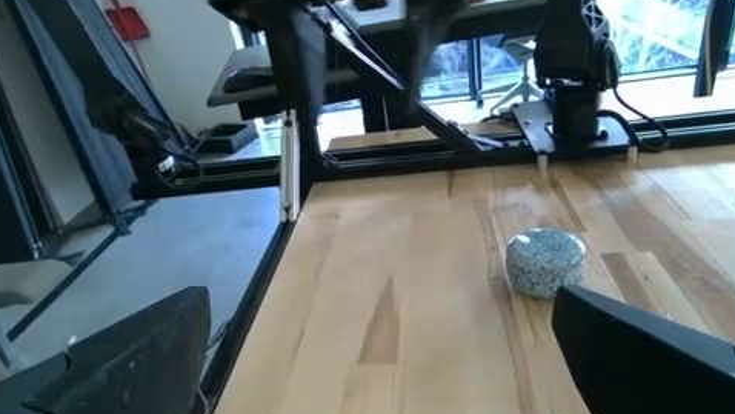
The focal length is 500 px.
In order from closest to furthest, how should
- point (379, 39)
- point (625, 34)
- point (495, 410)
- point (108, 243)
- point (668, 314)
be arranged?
point (495, 410) < point (668, 314) < point (379, 39) < point (108, 243) < point (625, 34)

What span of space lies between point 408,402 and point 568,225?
0.906 ft

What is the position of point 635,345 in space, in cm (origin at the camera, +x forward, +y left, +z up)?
(8.2, -4.4, -2.3)

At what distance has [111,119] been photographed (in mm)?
701

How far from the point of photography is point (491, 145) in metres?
0.675

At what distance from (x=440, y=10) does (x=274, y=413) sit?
11.33 inches

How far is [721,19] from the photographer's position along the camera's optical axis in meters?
2.500

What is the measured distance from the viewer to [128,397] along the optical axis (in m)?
0.070

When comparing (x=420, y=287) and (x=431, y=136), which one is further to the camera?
(x=431, y=136)

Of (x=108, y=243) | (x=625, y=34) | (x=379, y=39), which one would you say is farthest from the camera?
(x=625, y=34)

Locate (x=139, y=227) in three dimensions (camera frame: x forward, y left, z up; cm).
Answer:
(303.8, 143.0, -12.6)

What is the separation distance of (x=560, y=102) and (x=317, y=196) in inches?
13.19

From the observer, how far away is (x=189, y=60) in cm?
364.3

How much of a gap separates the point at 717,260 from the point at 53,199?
3.667m

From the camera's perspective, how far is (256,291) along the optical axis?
0.489 metres

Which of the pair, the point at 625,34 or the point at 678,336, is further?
the point at 625,34

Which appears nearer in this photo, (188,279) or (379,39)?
(379,39)

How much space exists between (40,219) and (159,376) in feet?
12.324

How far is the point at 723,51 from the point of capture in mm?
2600

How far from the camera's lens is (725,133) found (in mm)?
632

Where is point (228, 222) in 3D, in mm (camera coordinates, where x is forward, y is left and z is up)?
(2869, 814, -91)

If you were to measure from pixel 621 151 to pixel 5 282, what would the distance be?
0.979 m

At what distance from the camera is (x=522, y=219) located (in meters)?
0.541
